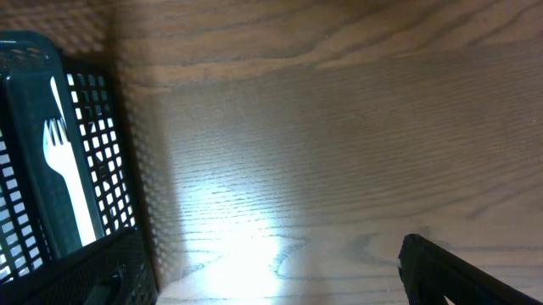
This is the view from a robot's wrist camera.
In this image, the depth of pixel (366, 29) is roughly 25.0 centimetres.
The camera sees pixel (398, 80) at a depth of 26.1 centimetres.
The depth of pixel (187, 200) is 28.9 centimetres.
